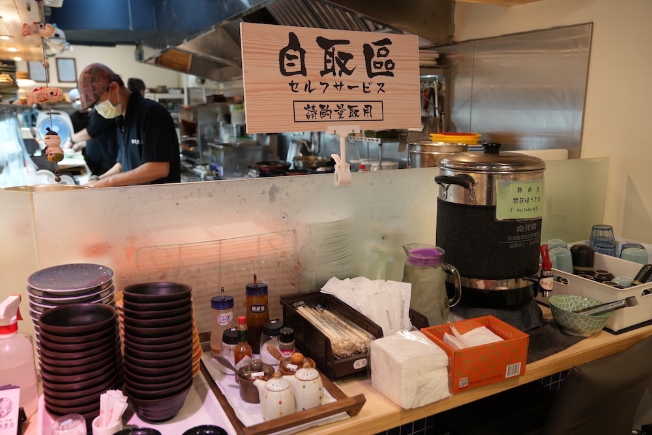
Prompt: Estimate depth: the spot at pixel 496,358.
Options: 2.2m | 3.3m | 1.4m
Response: 1.4m

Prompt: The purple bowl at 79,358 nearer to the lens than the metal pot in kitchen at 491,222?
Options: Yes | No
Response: Yes

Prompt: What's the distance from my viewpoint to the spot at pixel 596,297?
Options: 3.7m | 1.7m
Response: 1.7m

